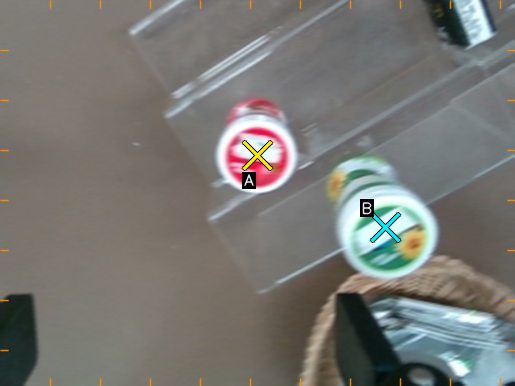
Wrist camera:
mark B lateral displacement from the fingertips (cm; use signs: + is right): 11
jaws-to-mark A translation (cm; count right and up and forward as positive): [3, 0, 21]
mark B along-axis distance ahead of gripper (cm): 15
